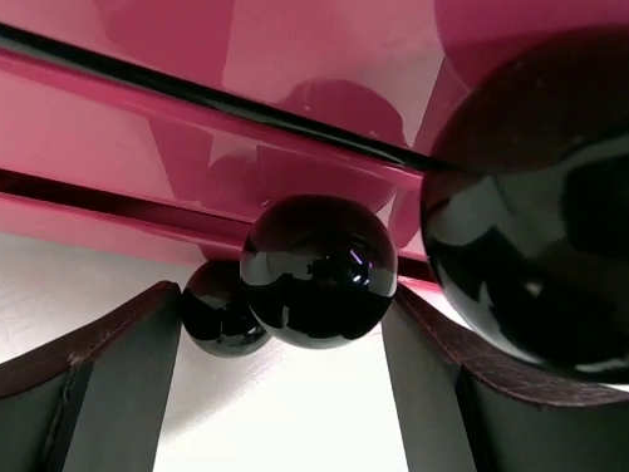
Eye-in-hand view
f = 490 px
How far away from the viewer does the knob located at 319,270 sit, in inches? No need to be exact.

Estimated at 3 inches.

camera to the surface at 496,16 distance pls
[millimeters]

The camera is 72 millimeters from the surface at 496,16.

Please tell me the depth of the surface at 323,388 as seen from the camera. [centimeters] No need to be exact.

It's roughly 19 centimeters from the lens.

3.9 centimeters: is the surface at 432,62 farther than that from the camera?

yes

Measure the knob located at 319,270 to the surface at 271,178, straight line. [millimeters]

Best guess: 29 millimeters.

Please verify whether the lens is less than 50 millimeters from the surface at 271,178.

no

